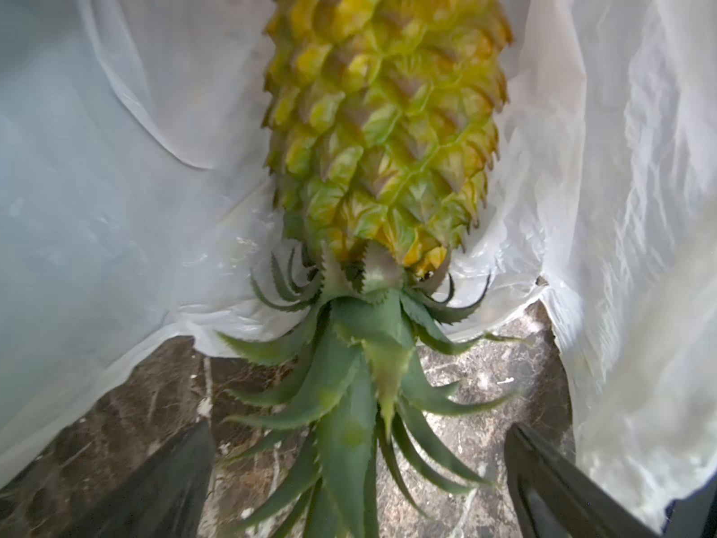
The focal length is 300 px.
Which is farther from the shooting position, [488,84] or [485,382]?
[485,382]

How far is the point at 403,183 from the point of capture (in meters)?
0.095

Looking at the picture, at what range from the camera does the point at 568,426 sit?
17.4 centimetres

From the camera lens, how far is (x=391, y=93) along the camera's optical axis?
9.0 centimetres

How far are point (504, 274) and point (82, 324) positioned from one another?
231 mm

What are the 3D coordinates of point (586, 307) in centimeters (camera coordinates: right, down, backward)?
(13.7, 2.2, -18.2)

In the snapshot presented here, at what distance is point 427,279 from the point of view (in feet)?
0.365

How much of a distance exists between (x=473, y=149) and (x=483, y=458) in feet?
0.506

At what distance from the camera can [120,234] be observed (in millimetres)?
165

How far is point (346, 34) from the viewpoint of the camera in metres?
0.088

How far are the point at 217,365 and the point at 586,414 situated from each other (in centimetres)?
21.1

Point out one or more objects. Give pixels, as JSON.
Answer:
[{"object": "crown", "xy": [348, 409]}]

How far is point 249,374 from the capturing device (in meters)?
0.162

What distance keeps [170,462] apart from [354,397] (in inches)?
1.96

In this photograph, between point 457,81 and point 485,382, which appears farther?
point 485,382

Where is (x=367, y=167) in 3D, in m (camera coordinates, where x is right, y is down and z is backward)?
(0.003, -0.029, -0.092)

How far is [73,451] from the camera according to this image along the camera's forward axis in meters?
0.151
